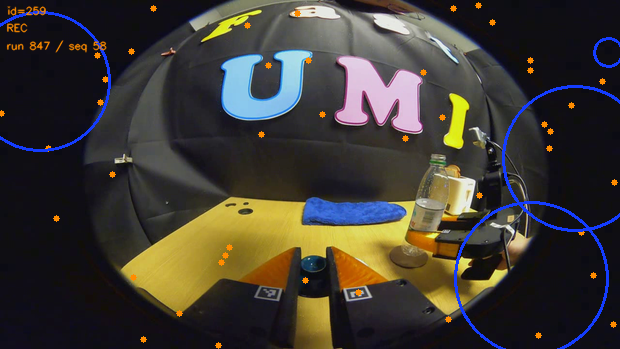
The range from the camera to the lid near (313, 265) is 11.2 centimeters.
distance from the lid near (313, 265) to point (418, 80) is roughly 69.3 centimeters
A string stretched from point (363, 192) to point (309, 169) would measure 22.4 centimeters.
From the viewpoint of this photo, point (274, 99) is 40.6 centimeters away.
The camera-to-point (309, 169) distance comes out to 51.9 centimeters.
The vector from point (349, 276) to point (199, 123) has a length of 63.1 centimeters.
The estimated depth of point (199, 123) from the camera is 42.8 centimeters.
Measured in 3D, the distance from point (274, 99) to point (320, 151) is 24.1 centimeters.
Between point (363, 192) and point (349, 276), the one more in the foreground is point (349, 276).
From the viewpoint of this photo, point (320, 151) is 48.7 centimeters away.
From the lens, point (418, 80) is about 35.7 centimeters away.
